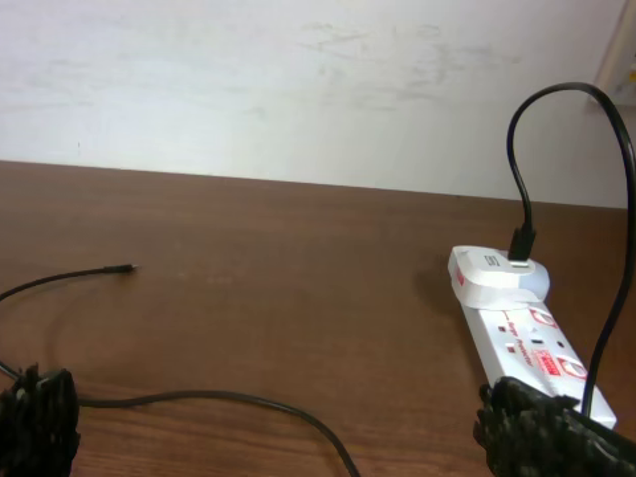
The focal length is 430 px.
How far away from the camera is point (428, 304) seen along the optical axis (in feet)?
1.328

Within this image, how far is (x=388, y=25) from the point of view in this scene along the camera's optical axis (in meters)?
0.523

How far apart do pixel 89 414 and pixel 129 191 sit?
0.353 m

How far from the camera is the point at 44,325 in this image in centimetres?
33.3

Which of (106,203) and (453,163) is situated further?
(453,163)

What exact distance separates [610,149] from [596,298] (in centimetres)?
26.7

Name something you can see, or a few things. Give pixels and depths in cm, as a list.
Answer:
- white plug block (500, 270): 35.4 cm

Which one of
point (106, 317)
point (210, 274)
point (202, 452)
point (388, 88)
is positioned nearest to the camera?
point (202, 452)

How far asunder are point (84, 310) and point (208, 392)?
0.143m

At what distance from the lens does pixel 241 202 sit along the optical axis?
0.556 m

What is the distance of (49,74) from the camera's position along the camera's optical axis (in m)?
0.552

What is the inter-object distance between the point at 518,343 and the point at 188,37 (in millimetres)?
497

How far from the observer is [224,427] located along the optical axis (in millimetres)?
272

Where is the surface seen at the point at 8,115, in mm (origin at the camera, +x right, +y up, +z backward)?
(-444, 176, -581)

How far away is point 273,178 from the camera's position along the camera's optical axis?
62.3 centimetres

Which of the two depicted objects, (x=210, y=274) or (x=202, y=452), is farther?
(x=210, y=274)

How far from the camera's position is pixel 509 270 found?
1.159ft

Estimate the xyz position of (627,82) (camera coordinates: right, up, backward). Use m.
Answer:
(0.372, 0.188, -0.542)
